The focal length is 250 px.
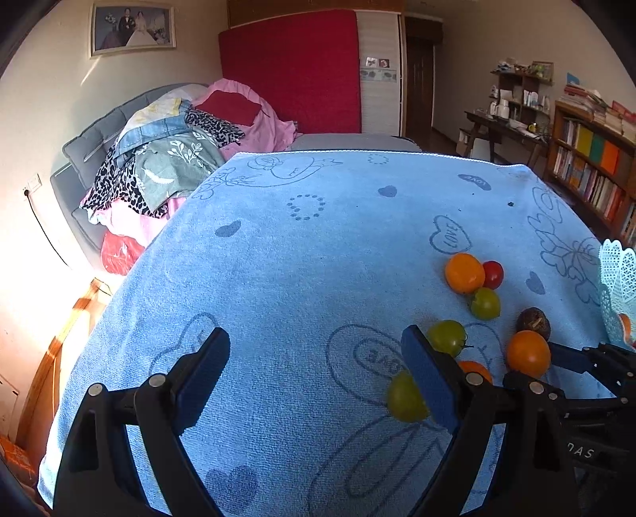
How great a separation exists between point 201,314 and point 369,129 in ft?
11.10

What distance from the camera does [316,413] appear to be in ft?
0.44

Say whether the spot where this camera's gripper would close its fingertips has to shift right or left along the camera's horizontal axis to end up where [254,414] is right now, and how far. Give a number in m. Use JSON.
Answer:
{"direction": "left", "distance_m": 0.040}

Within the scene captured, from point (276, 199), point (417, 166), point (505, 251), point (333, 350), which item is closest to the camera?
point (333, 350)

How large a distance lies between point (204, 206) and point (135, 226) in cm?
78.4

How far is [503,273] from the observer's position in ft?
0.63

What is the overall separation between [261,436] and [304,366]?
0.06 metres

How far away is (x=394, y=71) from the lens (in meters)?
2.40

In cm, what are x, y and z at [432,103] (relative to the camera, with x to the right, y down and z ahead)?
(257.1, -349.6, 408.5)

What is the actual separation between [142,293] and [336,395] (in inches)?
8.52

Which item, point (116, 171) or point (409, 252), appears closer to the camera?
point (409, 252)

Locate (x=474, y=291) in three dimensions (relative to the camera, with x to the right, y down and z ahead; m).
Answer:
(0.141, 0.026, 0.184)

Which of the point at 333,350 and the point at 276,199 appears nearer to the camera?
the point at 333,350

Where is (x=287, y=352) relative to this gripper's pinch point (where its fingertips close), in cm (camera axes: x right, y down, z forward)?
(-2.0, 3.1, 3.9)

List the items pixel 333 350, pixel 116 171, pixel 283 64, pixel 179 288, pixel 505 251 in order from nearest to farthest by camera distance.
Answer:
pixel 333 350 → pixel 179 288 → pixel 505 251 → pixel 116 171 → pixel 283 64

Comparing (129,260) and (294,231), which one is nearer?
(294,231)

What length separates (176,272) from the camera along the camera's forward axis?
23.5 centimetres

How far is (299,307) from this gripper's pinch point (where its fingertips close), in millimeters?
70

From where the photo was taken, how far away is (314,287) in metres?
0.22

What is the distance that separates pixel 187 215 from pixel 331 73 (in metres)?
2.93

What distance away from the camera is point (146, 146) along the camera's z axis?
30.54 inches

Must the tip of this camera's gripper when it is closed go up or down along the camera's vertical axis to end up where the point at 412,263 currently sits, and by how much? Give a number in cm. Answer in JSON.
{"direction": "up", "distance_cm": 3.3}

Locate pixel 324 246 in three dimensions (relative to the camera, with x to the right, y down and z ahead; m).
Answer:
(0.010, -0.017, 0.257)

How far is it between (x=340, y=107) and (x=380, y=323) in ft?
9.95

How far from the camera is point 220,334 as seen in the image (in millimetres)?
105

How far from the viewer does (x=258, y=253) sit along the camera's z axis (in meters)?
0.25

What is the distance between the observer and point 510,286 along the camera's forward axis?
0.20 metres
